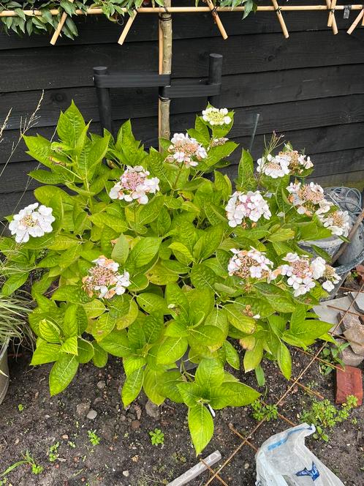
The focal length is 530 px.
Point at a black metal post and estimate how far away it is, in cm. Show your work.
Pixel: (104, 102)
Edges: (99, 66), (110, 132)
Apparent span = √((110 - 99)² + (132 - 66)²) = 67 px
Actual span ≈ 24.4 cm
Distance = focal length · actual span / apparent span = 530 · 24.4 / 67 = 193.0 cm
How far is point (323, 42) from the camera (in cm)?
223.8
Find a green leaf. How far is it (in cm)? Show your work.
Pixel: (200, 427)
Edges: (199, 404), (201, 451)
Apparent span = √((201 - 199)² + (451 - 404)²) = 47 px
Actual span ≈ 12.3 cm
Distance = focal length · actual span / apparent span = 530 · 12.3 / 47 = 138.7 cm
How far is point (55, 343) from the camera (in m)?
1.470
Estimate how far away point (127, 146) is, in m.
1.636
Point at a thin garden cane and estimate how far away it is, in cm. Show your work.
Pixel: (127, 27)
Edges: (120, 45), (135, 10)
Apparent span = √((135 - 120)² + (45 - 10)²) = 38 px
Actual span ≈ 12.7 cm
Distance = focal length · actual span / apparent span = 530 · 12.7 / 38 = 177.1 cm
